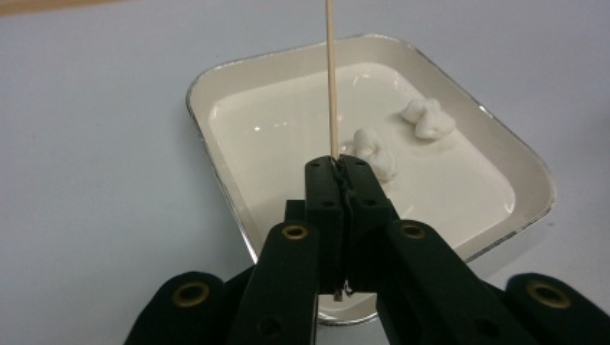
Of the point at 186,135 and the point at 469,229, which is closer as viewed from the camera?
the point at 469,229

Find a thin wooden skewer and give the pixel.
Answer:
(331,72)

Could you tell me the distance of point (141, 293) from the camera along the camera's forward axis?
123 millimetres

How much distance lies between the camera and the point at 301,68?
0.658 ft

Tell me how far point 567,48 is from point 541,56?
3.5 cm

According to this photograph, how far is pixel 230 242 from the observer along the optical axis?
0.455 ft

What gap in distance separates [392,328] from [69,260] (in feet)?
0.428

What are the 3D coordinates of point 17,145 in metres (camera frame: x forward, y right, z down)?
(0.158, -0.146, -0.014)

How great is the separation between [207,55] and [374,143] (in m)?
0.132

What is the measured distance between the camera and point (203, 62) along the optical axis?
0.210 m

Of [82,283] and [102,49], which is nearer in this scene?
[82,283]

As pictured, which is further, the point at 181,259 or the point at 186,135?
the point at 186,135

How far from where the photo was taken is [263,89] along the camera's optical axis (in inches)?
7.63

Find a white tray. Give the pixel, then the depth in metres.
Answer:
[194,94], 0.166 metres

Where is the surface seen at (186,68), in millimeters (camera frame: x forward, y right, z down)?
(205, -78, -69)

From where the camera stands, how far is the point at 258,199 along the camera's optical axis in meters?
0.150

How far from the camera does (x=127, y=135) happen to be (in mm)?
168

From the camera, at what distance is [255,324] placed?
4.7 centimetres

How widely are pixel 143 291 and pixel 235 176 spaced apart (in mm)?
63
